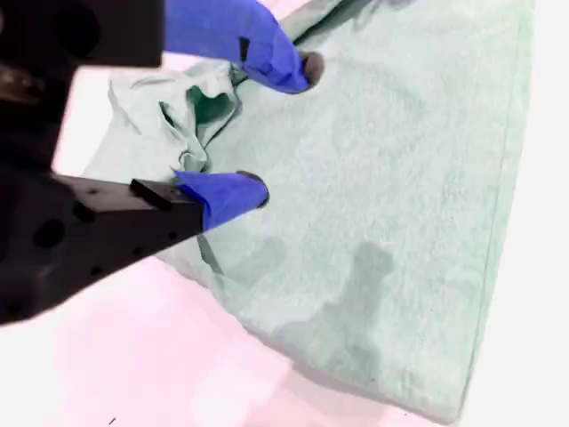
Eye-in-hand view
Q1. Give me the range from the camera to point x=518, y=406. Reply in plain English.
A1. Roughly 12 centimeters.

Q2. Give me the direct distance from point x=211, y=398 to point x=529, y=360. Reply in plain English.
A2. About 14 centimeters, straight-line.

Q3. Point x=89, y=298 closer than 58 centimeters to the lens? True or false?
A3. True.

